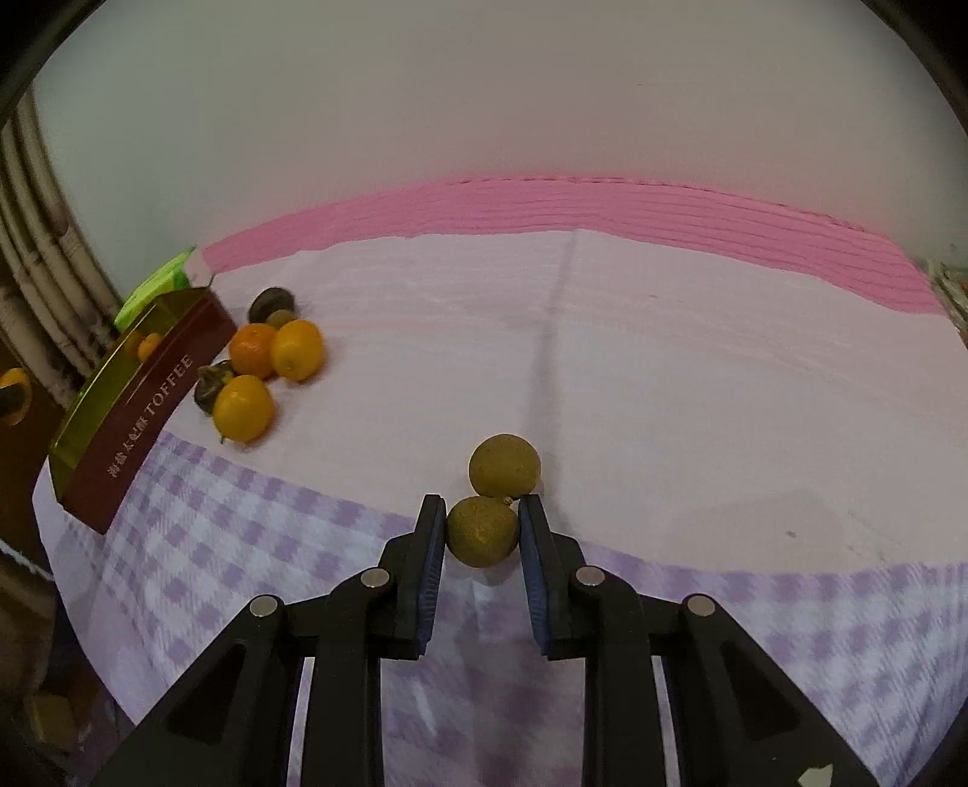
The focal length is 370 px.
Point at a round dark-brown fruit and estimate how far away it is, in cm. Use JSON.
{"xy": [506, 463], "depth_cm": 12.1}
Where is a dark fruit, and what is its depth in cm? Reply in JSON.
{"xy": [273, 299], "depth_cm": 25.1}
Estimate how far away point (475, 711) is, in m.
0.100
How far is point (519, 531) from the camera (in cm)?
11.2
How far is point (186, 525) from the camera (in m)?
0.165
